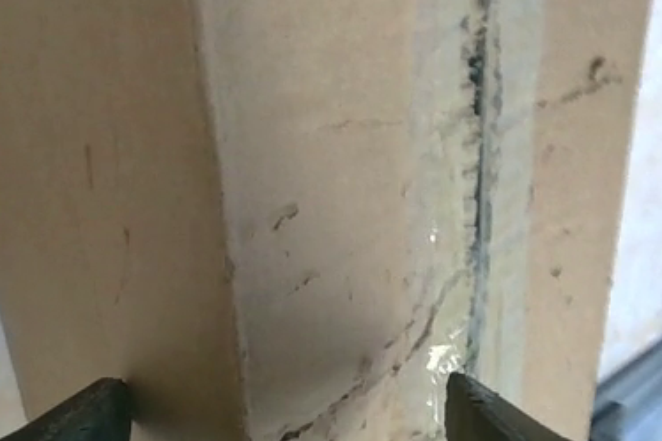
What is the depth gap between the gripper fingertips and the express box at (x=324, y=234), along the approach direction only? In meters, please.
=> About 0.005 meters along the axis.
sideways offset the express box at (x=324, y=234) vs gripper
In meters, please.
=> That's 0.007 meters to the right.
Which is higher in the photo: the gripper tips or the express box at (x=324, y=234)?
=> In the photo, the express box at (x=324, y=234) appears higher than the gripper tips.
